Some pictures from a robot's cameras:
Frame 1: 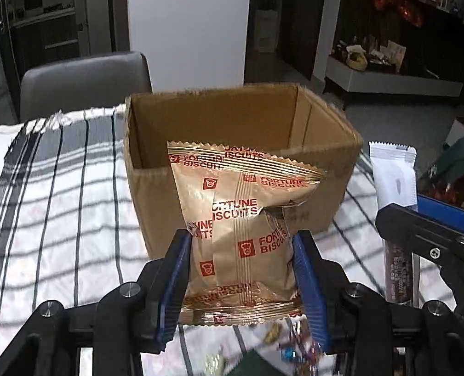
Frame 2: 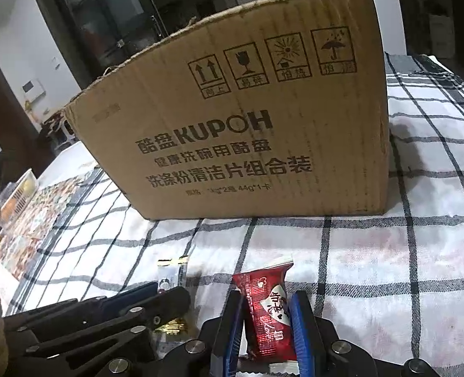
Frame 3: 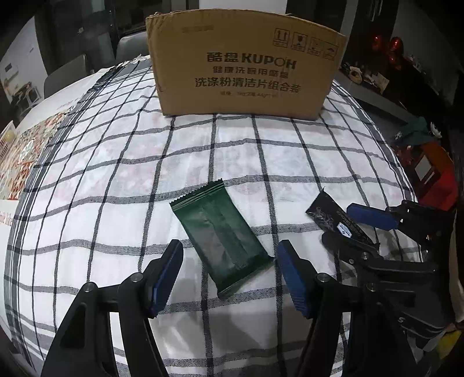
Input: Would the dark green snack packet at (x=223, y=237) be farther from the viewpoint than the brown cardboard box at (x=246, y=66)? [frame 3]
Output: Nope.
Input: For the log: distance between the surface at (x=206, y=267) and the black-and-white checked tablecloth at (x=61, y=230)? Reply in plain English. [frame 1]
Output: ~332 mm
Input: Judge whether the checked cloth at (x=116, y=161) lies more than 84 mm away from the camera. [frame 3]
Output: Yep.
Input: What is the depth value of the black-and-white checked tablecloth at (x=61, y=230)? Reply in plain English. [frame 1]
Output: Around 343 mm.
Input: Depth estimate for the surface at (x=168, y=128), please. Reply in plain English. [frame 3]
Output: 213 mm from the camera.
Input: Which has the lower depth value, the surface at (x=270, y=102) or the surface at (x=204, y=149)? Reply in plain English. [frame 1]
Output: The surface at (x=204, y=149) is closest.
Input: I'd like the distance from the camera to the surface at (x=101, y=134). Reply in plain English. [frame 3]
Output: 213 mm.
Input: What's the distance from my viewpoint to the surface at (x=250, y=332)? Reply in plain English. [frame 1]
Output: About 265 mm.
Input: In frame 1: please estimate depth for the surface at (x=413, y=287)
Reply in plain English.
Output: Roughly 118 mm from the viewpoint.
